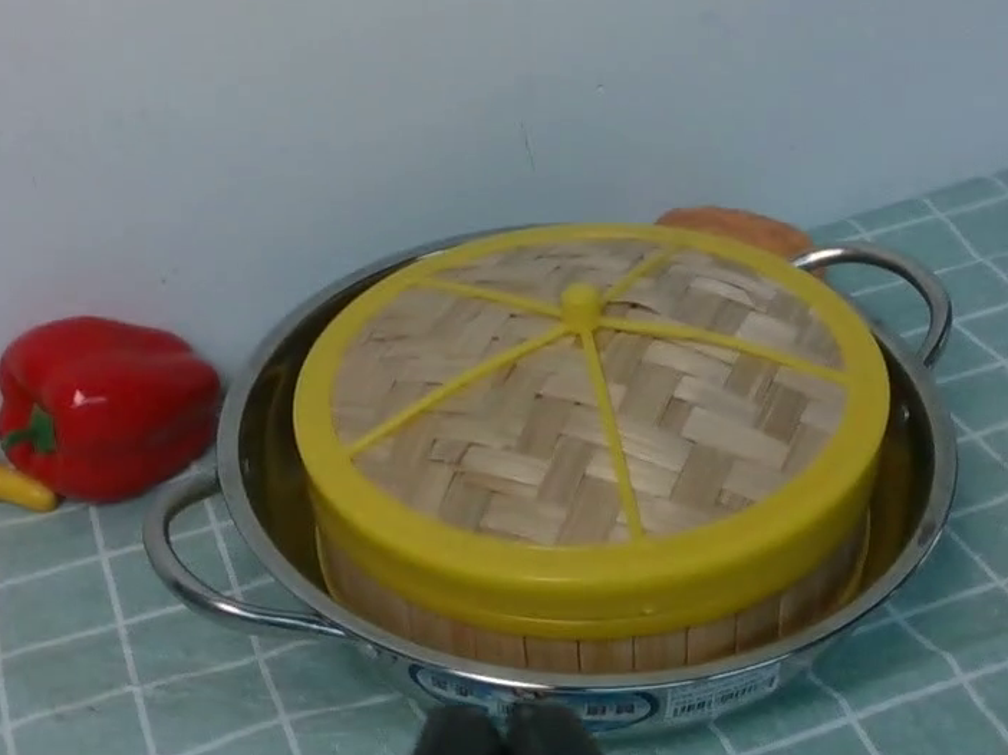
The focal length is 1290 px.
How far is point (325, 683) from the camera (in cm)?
47.9
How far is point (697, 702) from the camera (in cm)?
41.9
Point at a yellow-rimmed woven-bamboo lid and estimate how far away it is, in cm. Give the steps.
Position in the image: (592, 396)
Edge pixels: (296, 432), (882, 432)
Size in the image = 882 - 296 = 586 px
Physical size ≈ 20.2 cm
Depth = focal length · physical size / size in the image = 1290 · 20.2 / 586 = 44.5 cm
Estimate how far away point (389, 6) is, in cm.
54.6
